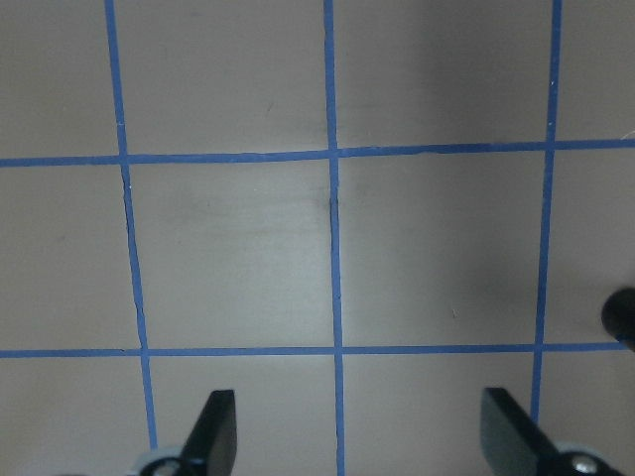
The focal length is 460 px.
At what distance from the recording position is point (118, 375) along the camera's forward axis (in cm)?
58.0

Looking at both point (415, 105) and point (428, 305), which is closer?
point (415, 105)

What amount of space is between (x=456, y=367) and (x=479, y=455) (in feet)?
0.408

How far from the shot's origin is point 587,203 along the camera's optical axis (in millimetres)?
520

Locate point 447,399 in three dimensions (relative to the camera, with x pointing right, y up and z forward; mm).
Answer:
(156, -201, 568)

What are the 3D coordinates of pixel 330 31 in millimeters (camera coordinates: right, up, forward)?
(10, 224, 498)

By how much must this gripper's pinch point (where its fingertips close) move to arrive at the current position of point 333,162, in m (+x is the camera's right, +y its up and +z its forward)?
(0.002, 0.144, 0.362)

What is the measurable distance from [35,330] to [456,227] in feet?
1.747

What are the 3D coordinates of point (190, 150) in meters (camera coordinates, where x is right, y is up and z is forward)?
(-0.150, 0.100, 0.526)

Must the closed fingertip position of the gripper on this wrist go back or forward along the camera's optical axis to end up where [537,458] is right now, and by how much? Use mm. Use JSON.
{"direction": "back", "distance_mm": 49}

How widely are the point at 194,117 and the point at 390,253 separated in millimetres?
273

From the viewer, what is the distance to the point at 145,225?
0.544 m

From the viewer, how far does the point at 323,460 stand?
1.934ft

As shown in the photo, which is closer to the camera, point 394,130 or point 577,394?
point 394,130

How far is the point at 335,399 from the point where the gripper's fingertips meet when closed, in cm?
43.8

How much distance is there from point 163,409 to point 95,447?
11.0 cm

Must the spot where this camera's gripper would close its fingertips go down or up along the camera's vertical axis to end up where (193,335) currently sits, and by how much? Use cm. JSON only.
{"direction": "down", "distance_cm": 6.3}

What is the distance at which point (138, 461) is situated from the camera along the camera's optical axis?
1.960ft

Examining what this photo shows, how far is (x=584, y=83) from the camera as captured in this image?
0.497 m

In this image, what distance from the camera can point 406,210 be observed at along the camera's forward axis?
0.529 meters

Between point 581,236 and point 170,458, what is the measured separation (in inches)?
21.19

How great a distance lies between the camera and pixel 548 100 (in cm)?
50.2

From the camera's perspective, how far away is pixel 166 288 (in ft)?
1.828
